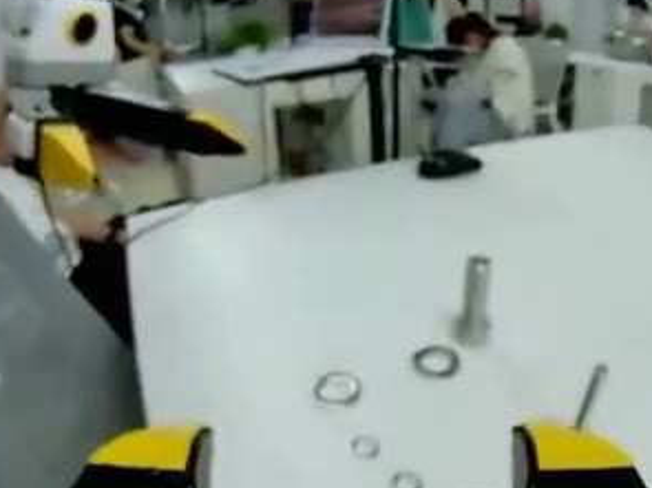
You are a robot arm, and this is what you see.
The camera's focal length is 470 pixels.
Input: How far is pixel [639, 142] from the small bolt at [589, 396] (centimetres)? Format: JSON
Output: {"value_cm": 88.7}
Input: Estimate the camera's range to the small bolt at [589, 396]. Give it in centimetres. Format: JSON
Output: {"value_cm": 22.3}
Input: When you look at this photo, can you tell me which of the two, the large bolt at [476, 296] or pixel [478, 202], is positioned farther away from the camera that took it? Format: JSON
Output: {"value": "pixel [478, 202]"}
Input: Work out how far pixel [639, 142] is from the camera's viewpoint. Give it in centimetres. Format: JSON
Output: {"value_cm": 84.9}
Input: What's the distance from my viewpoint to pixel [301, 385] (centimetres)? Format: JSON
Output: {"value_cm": 31.3}
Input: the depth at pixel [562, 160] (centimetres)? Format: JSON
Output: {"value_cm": 73.5}
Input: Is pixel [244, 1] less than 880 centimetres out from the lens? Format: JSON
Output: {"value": true}
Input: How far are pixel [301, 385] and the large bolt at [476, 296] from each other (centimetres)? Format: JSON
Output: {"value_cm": 13.9}
